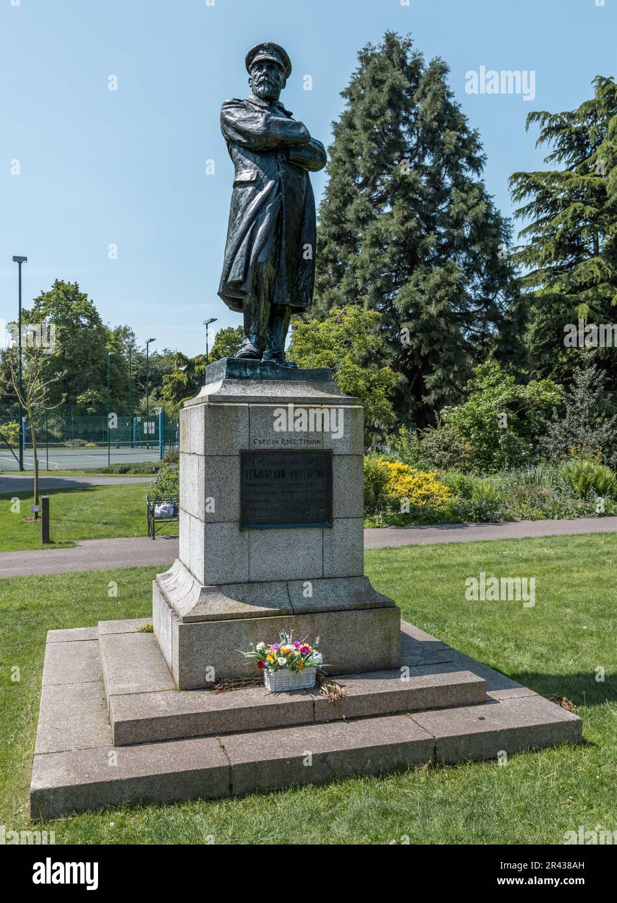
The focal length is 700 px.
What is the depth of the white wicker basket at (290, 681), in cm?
507.8
